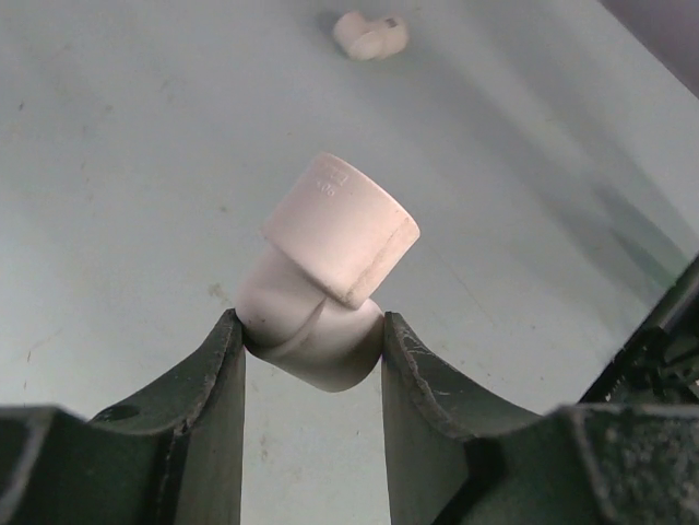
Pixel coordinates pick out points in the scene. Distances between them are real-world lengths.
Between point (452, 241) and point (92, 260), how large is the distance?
1.003 ft

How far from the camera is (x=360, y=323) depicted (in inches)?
5.19

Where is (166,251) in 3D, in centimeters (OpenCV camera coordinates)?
(-14.6, -0.9, 36.8)

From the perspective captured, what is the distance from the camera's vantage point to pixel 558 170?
1.634 ft

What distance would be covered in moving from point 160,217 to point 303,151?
139 mm

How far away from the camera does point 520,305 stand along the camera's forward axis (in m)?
0.43

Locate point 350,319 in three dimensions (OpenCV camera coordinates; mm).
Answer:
(0, 16, 129)

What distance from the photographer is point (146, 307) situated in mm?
350

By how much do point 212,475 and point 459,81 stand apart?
0.50 metres

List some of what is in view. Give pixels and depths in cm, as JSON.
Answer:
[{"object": "white elbow fitting", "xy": [328, 279], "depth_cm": 12.1}]

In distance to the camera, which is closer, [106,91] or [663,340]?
[106,91]

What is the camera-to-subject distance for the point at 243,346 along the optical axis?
10.9cm

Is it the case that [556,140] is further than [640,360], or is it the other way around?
[556,140]

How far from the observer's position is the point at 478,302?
0.42m

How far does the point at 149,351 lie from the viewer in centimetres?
34.1

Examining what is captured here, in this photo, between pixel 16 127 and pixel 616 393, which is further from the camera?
pixel 616 393

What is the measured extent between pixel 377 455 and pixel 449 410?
0.31m

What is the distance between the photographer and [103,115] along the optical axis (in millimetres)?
392
